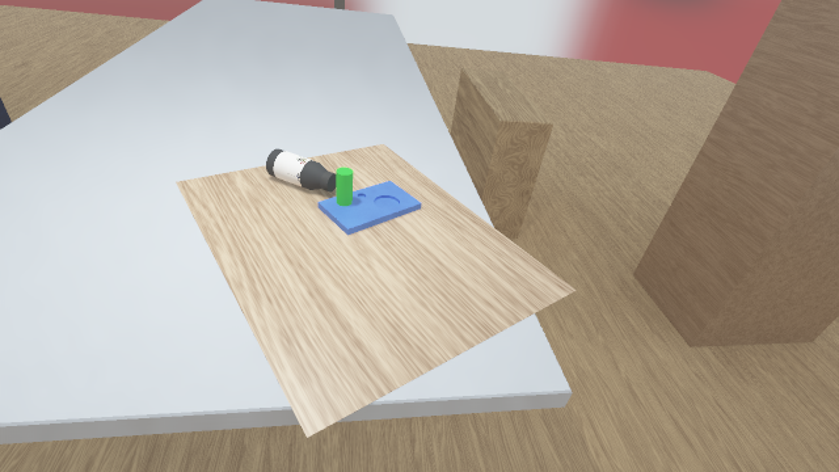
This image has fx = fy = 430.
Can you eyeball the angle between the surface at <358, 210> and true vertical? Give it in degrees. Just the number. 89
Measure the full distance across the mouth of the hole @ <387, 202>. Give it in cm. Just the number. 4
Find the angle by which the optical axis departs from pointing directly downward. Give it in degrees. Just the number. 54
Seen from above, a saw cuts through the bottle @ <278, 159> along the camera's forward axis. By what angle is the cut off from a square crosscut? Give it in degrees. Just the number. 25
